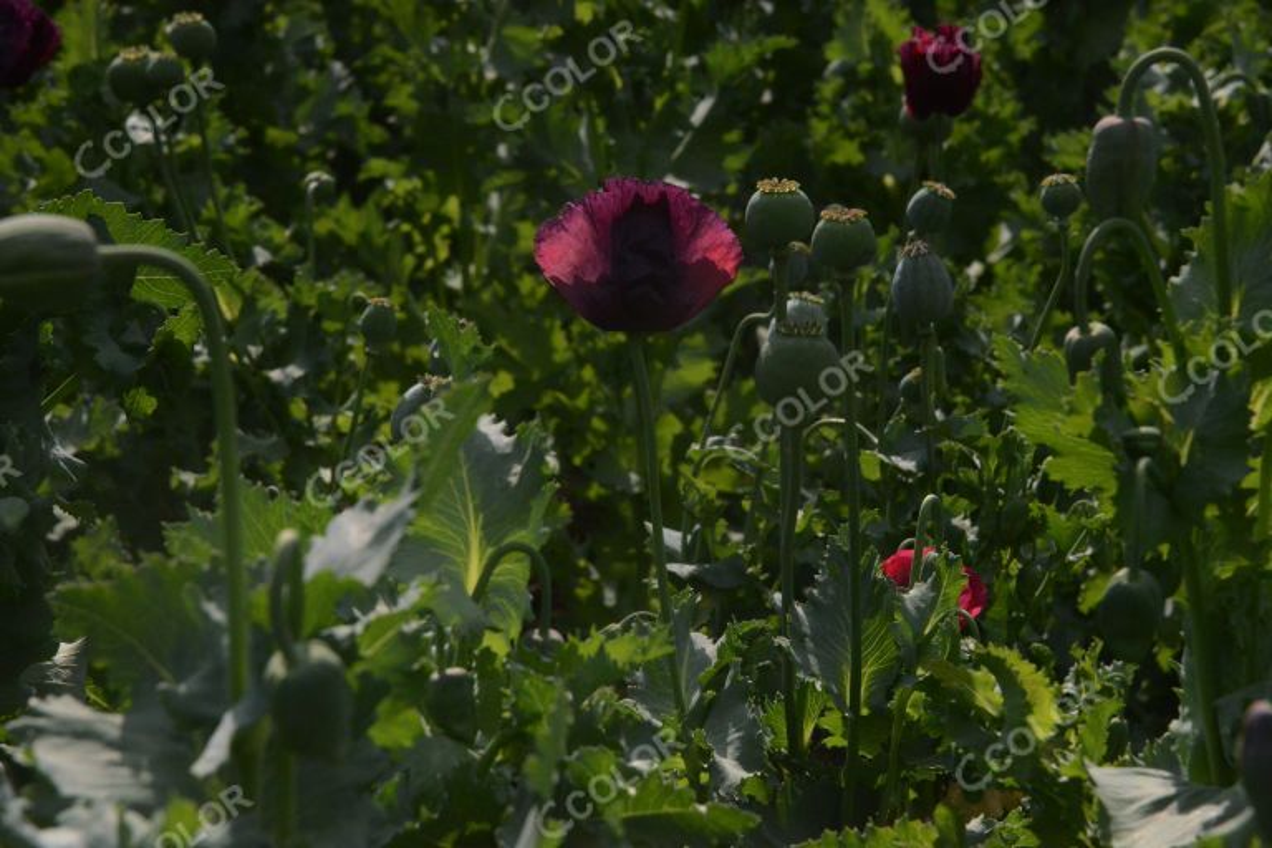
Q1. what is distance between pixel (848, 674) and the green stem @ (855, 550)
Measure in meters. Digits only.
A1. 0.071

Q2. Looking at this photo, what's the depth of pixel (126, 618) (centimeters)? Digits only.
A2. 96.0

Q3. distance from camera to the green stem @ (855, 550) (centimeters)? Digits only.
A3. 120.1

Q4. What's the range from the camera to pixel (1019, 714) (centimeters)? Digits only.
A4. 110.7

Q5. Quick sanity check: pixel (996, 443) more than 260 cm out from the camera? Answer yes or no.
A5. No

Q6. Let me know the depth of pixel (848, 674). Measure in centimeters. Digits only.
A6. 124.1

